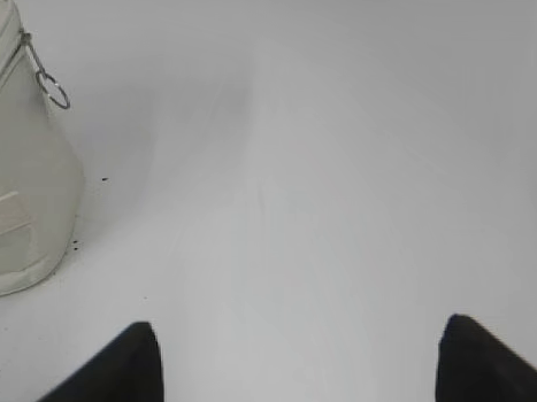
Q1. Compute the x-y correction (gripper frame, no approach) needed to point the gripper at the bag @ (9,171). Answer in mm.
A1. left by 163 mm, down by 22 mm

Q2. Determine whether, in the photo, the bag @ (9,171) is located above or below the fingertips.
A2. above

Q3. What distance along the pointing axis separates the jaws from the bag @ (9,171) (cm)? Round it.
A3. around 22 cm

